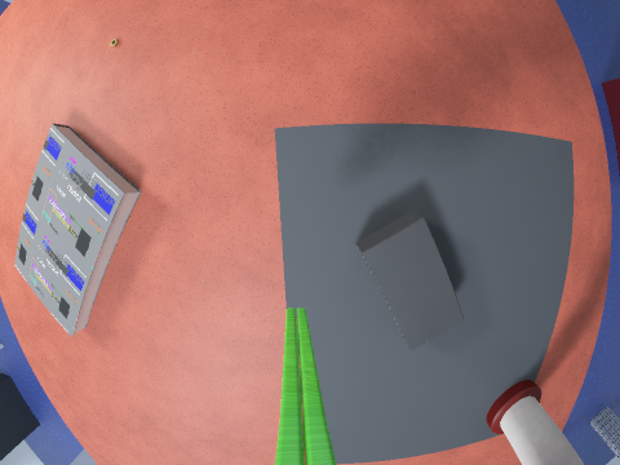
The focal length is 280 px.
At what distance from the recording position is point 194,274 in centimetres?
25.5

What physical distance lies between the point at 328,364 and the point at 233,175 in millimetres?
211

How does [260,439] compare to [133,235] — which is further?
[260,439]

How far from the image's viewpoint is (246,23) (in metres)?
0.212

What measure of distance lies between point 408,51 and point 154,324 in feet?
1.278

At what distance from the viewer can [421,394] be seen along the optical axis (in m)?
0.272

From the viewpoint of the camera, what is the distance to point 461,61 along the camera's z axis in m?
0.212

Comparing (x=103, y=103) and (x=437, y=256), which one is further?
(x=103, y=103)

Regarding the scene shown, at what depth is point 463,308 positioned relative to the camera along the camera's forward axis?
0.252m

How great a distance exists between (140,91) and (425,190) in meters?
0.299

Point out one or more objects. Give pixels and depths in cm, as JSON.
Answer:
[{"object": "book", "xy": [71, 225], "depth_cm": 22.2}]

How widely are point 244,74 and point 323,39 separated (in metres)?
0.080

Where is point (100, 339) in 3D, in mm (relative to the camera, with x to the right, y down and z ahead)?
(-277, 145, 278)

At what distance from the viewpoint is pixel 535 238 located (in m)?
0.238

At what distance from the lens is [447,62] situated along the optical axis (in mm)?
213

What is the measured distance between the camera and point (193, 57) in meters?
0.219

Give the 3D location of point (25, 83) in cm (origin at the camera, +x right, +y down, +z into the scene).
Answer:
(-43.1, -23.7, 21.8)
